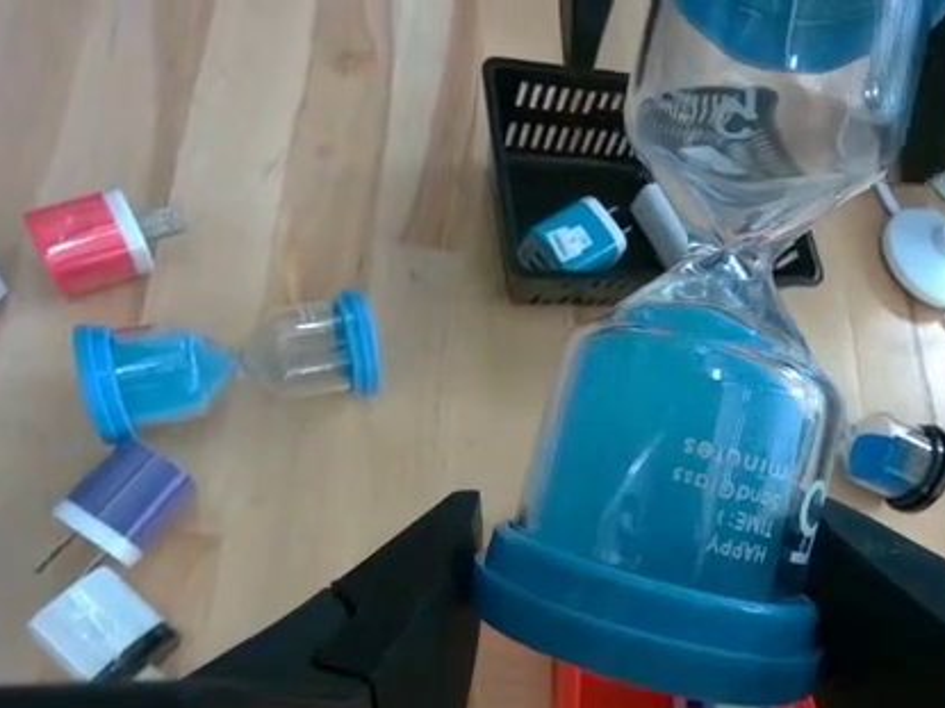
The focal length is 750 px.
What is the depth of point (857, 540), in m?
0.086
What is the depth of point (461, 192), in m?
0.367
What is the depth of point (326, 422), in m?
0.308
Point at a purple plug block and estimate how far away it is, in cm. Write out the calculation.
Position in the image: (126, 501)
Edges: (94, 470), (161, 531)
Span in the image = √((161 - 94)² + (531 - 470)²) = 91 px
Real span ≈ 3.0 cm
Distance = focal length × real span / span in the image = 750 × 3.0 / 91 = 24.7 cm
